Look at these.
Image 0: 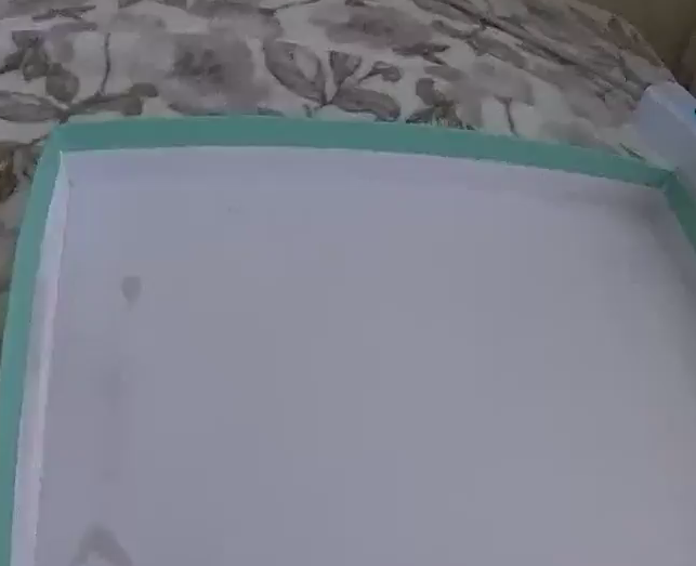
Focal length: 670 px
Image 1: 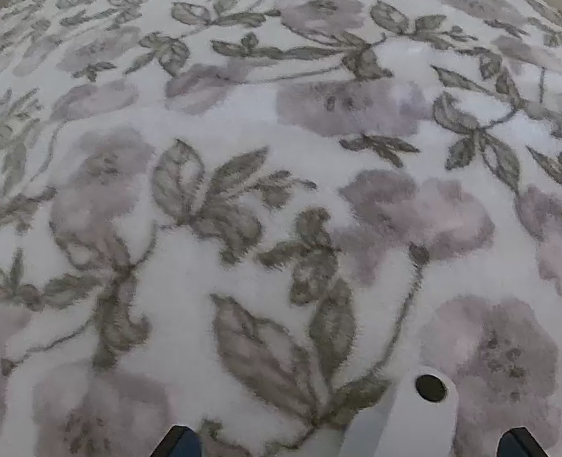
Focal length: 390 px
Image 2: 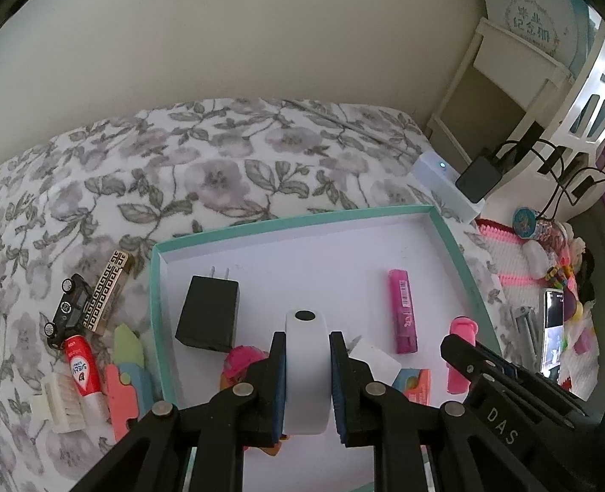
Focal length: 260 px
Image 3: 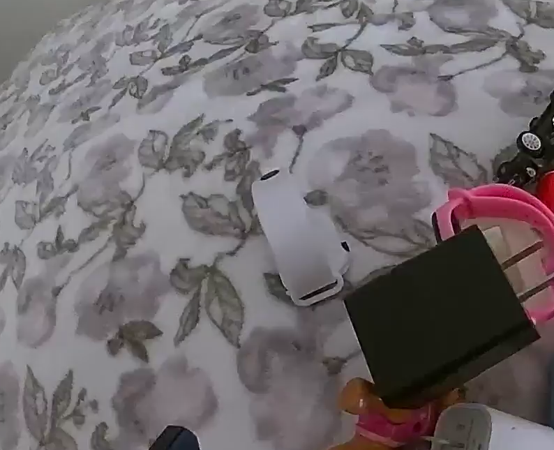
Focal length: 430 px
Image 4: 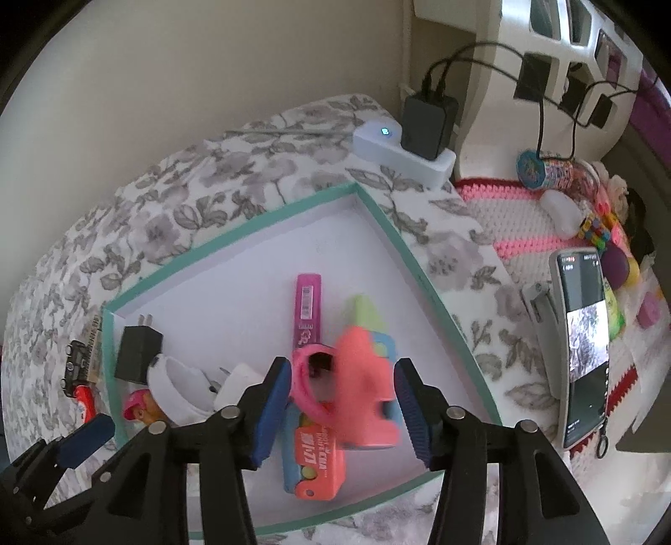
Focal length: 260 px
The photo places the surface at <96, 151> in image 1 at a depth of 20 cm.
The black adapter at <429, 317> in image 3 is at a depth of 12 cm.
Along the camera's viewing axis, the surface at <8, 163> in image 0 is 27 cm out.
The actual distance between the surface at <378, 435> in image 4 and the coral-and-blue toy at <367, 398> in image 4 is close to 2 cm.
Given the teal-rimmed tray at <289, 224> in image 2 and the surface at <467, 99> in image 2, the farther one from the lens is the surface at <467, 99> in image 2.
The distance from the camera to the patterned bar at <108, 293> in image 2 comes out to 18 cm.
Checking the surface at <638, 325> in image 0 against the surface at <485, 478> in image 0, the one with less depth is the surface at <485, 478> in image 0.
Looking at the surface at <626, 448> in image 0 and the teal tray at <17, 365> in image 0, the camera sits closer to the teal tray at <17, 365> in image 0.
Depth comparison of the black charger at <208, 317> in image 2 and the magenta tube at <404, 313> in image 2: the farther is the magenta tube.
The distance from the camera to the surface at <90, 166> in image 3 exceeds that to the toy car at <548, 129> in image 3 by 15 cm.
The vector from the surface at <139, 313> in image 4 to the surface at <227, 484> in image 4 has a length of 25 cm.
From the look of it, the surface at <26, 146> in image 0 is 28 cm from the camera.
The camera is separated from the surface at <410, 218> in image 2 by 28 cm.
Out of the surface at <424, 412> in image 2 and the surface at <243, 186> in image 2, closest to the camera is the surface at <424, 412> in image 2.
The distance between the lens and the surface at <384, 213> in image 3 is 21 cm.
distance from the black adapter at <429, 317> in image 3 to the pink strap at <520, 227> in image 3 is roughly 7 cm
